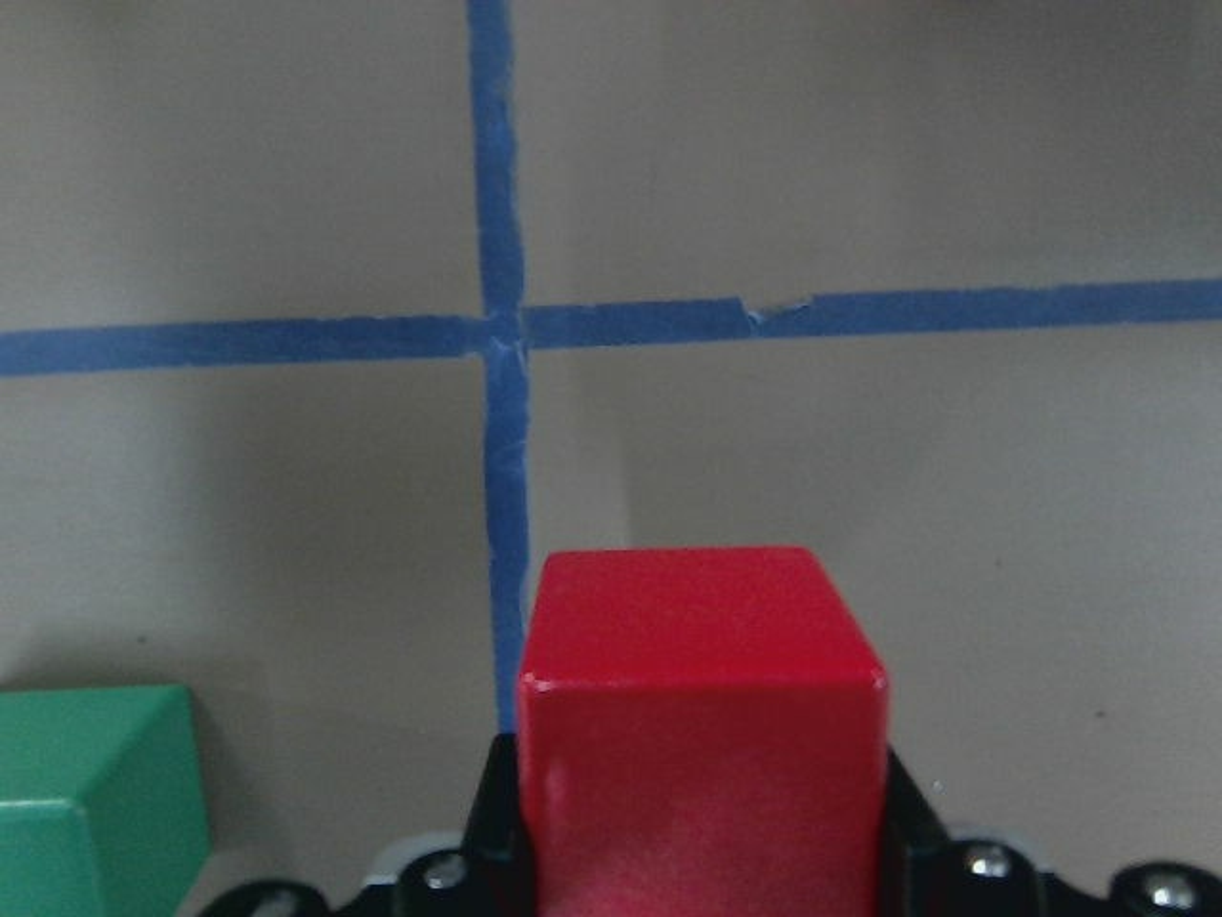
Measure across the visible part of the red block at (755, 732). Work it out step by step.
Physical span ~ 4.7 cm
Edge pixels: (520, 732), (884, 732)
Apparent span = 884 - 520 = 364 px
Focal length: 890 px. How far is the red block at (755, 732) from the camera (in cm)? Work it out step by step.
Depth = focal length * physical span / apparent span = 890 * 4.7 / 364 = 11.5 cm
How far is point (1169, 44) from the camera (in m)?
0.198
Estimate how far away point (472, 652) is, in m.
0.218
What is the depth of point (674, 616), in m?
0.129
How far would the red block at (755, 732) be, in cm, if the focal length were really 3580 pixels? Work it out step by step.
Depth = focal length * physical span / apparent span = 3580 * 4.7 / 364 = 46.2 cm
